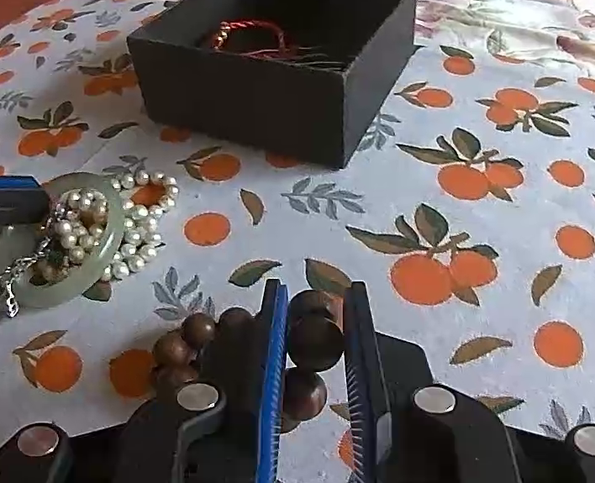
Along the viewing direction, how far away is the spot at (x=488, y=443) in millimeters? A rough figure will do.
Looks like 71 mm.
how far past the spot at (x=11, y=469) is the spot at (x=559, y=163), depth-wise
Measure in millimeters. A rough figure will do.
That's about 185 mm.
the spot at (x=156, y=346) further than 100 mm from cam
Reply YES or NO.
YES.
